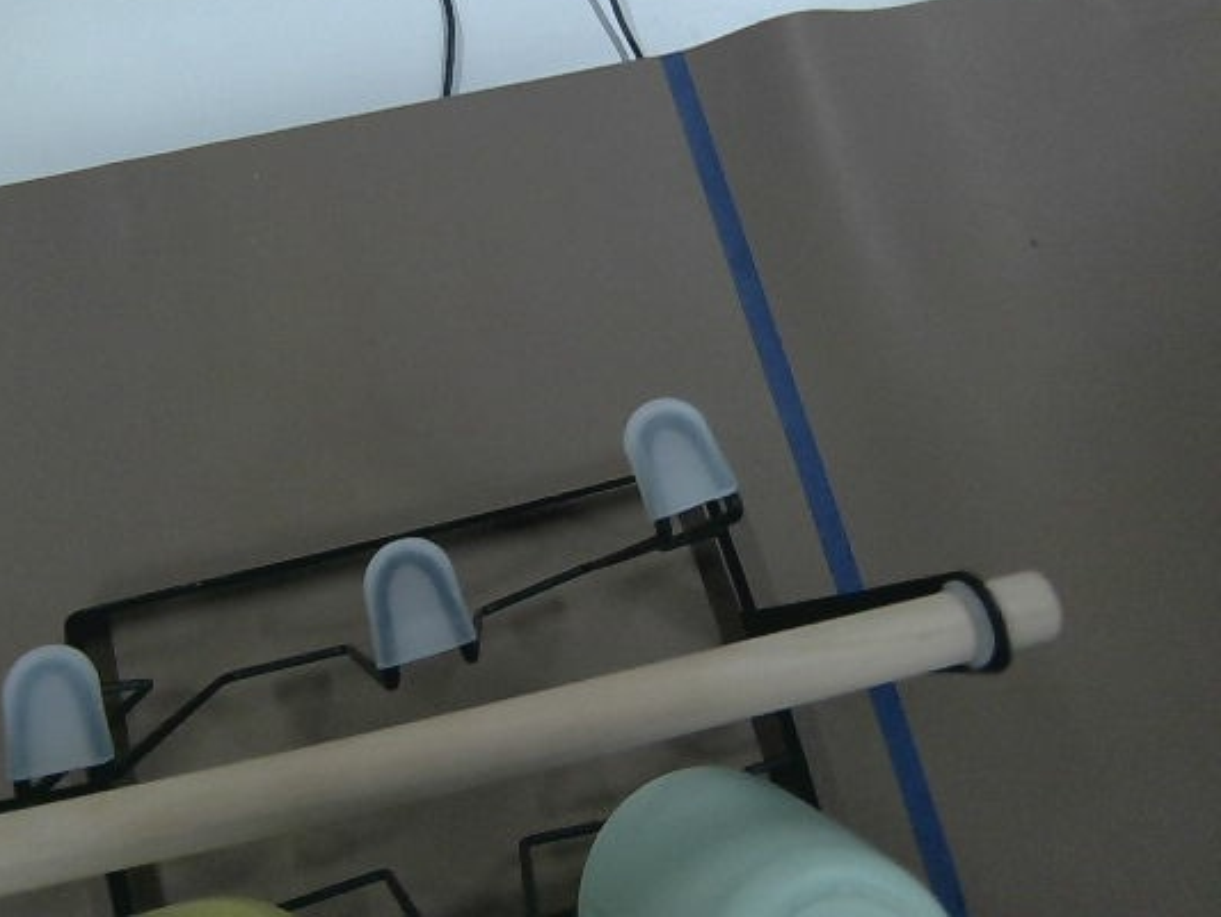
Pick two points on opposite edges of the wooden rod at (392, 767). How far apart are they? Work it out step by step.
Actual size: about 1.3 cm
Edge pixels: (384, 731), (400, 802)
Apparent size = sqrt((400 - 384)^2 + (802 - 731)^2) = 73 px
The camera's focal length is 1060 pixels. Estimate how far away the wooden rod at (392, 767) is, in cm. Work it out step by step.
Distance = focal length * actual size / apparent size = 1060 * 1.3 / 73 = 18.9 cm
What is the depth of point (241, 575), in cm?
37.4
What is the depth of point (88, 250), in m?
0.411
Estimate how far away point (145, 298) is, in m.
0.406
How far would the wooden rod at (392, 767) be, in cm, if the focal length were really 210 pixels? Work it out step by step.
Distance = focal length * actual size / apparent size = 210 * 1.3 / 73 = 3.7 cm
